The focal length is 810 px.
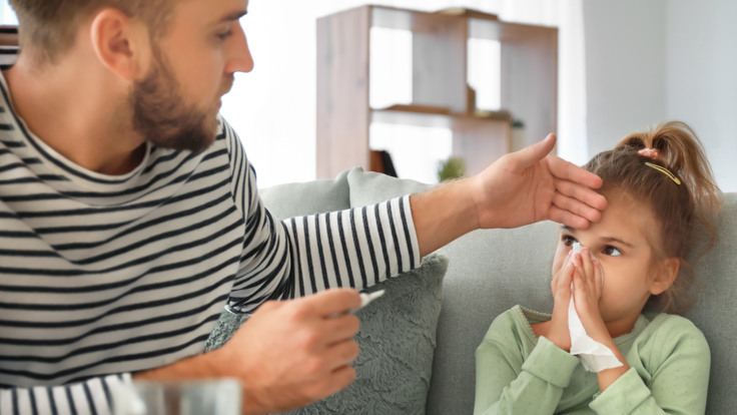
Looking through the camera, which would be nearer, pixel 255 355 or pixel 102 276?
pixel 255 355

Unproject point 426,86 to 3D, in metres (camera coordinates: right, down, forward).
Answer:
(0.30, -0.63, 4.21)

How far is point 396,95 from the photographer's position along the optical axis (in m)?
4.17

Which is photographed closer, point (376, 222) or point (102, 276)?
point (102, 276)

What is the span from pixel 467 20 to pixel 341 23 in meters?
0.69

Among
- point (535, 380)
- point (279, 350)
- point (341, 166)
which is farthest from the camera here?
point (341, 166)

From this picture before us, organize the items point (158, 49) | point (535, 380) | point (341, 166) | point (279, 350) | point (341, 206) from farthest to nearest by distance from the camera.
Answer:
1. point (341, 166)
2. point (341, 206)
3. point (535, 380)
4. point (158, 49)
5. point (279, 350)

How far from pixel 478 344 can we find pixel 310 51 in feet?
9.14

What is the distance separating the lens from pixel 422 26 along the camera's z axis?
415 cm

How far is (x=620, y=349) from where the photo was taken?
4.55 feet

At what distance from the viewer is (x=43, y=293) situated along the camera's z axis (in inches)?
40.0

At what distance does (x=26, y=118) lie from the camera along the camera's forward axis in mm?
1059

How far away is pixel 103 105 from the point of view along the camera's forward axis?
3.50 feet

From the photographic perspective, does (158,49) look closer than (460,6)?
Yes

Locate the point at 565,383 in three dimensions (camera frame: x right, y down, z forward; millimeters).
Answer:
(320, 286, 1312)

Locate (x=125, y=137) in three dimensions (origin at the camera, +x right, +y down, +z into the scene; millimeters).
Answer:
(-330, -95, 1099)

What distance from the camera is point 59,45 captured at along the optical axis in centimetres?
104

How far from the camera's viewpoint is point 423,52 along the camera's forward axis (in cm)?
419

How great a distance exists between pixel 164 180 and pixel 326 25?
9.49ft

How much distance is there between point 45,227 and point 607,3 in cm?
462

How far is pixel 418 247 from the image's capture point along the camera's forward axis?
1388 mm

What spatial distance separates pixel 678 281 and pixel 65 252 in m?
0.96

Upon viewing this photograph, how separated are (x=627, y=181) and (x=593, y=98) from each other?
3871 millimetres
